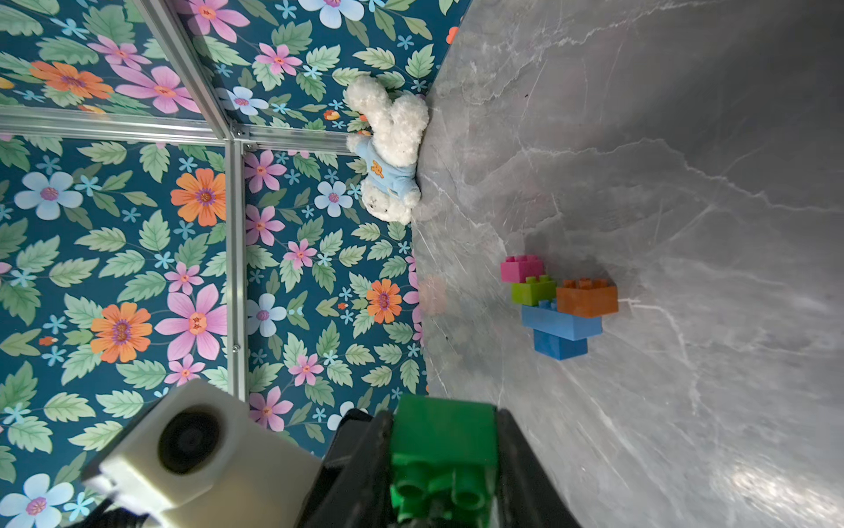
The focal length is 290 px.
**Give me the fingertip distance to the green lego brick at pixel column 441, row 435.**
I estimate 14 mm.

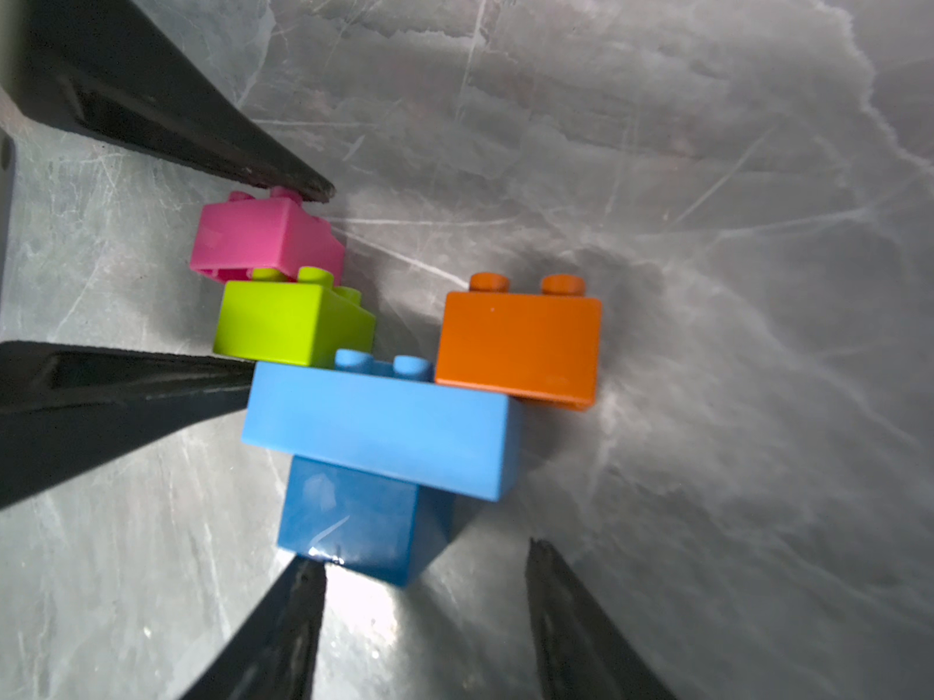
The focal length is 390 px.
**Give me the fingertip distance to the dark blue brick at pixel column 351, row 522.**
I estimate 26 mm.

